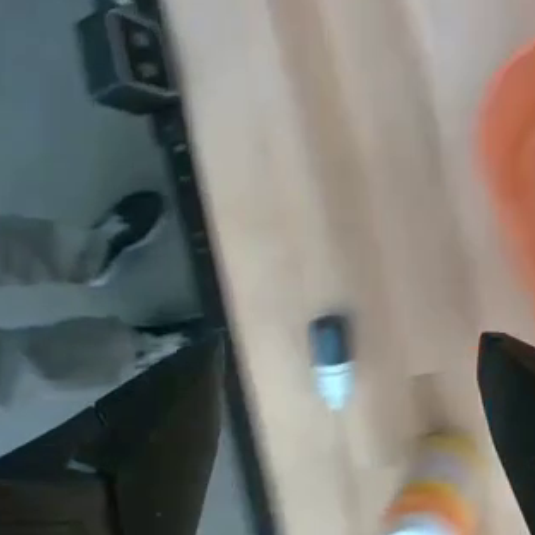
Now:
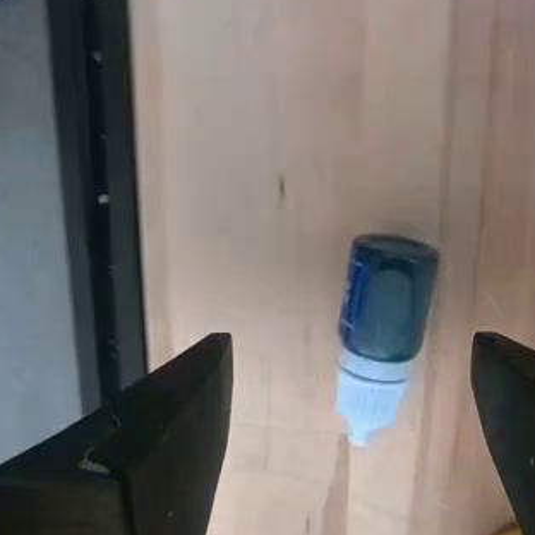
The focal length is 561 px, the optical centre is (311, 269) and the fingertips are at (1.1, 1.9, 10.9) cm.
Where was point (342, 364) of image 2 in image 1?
[315, 372]
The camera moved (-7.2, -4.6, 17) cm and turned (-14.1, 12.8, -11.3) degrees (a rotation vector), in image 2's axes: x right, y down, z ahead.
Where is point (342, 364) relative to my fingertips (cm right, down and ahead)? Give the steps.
Match in image 1: (315, 372)
Lens distortion: small
With the camera's turn undone = (315, 372) rotated by (14.1, -12.8, 11.3) degrees = (182, 220)
Shift in x = 182 - 342 = -160 px
Pixels from centre = 182 - 311 = -129 px
Depth = (focal length * move right - pixels from centre * move ahead) / shift = (561 * (-7.2) - (-129) * 17) / (-160) = (-4039.2 - (-2193)) / (-160) = -1846.2 / (-160) = 11.5 cm
Right of the camera = (x - centre x) * depth / focal length = (342 - 311) * 11.5 / 561 = 0.6 cm
Down from the camera = (y - centre y) * depth / focal length = (364 - 269) * 11.5 / 561 = 1.9 cm
Offset = (right, down, depth) - fingertips = (0.6, 1.9, 11.5) - (1.1, 1.9, 10.9) = (-0.5, 0.0, 0.6) cm
Would the fingertips close on that exact spot? maybe
